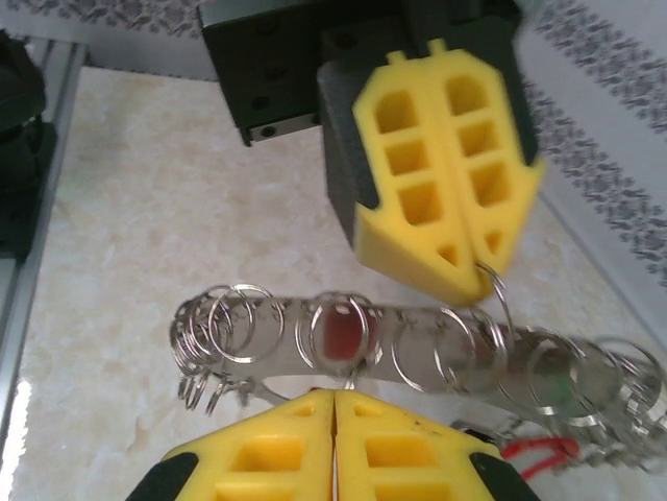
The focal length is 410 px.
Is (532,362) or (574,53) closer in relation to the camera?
(532,362)

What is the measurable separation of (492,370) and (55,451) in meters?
0.317

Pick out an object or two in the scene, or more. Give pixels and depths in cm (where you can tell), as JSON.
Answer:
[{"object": "keys", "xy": [341, 337], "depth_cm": 11.5}, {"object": "keyring", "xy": [417, 339]}]

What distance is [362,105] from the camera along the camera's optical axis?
3.94 inches

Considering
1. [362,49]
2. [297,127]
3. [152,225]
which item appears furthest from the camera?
[152,225]

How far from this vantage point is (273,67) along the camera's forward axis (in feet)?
0.389

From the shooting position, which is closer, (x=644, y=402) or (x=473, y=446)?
(x=473, y=446)

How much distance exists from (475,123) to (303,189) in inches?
17.73

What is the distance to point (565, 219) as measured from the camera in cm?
68.0

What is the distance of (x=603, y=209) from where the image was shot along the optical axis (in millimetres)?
640

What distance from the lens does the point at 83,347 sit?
33.7cm

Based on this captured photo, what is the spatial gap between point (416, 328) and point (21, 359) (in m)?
0.342

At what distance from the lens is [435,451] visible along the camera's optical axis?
0.065m

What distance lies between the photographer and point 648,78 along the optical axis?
0.579m

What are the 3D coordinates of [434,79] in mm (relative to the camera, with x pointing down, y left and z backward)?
(-44, -25, -102)

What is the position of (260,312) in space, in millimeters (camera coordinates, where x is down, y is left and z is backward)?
(17, 22, -123)

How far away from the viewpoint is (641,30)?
0.587 m

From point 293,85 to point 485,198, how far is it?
6.8cm
